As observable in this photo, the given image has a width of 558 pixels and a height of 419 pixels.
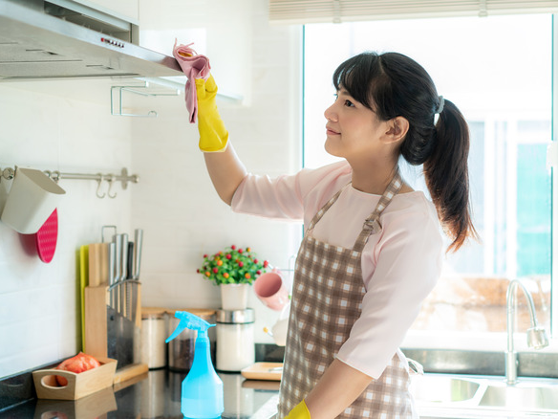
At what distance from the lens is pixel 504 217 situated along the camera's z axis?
2.49 meters

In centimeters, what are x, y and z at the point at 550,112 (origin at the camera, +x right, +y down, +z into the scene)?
(86, -31, 243)

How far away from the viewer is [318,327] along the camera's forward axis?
4.85 ft

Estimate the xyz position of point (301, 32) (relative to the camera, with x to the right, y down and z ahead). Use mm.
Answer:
(74, -585, 2521)

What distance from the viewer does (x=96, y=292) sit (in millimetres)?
2241

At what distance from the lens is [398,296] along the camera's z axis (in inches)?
50.8

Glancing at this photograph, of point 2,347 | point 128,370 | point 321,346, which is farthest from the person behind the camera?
point 128,370

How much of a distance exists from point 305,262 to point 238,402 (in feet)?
2.33

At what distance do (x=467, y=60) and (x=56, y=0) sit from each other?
1552mm

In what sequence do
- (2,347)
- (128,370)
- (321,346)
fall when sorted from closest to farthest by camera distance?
(321,346), (2,347), (128,370)

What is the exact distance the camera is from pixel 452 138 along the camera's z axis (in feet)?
4.82

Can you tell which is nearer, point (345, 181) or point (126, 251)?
point (345, 181)

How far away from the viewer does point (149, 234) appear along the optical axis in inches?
102

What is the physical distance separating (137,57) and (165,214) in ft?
4.02

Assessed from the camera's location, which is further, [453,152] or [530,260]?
[530,260]

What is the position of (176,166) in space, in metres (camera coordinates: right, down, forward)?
(-0.35, -0.14, 2.57)

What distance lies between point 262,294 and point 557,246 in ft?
3.09

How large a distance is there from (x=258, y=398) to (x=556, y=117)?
1.26 metres

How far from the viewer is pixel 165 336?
2470 mm

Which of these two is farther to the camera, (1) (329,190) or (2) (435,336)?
(2) (435,336)

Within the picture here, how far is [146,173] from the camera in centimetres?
260

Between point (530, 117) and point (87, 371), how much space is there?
1570mm

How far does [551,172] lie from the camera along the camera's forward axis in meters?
2.43
